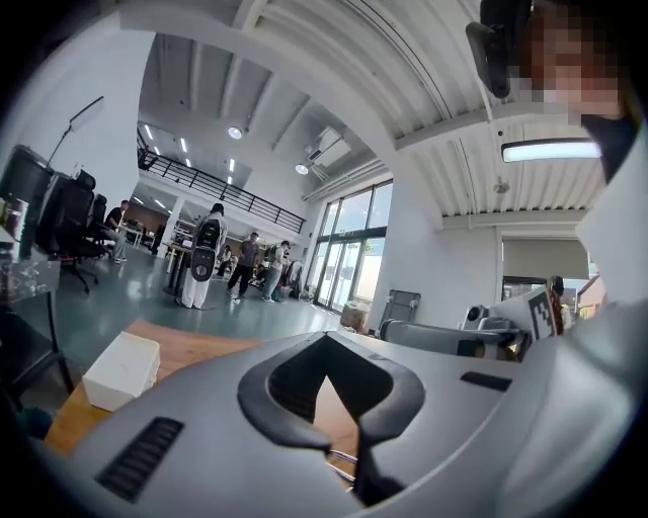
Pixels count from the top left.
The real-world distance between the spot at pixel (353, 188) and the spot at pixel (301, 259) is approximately 3.68 m.
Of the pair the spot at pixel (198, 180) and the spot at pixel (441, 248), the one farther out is the spot at pixel (198, 180).
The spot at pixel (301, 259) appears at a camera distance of 6.71 m.
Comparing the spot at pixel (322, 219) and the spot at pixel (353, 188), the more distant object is the spot at pixel (322, 219).
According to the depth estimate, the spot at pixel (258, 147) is 5.76 m from the camera.
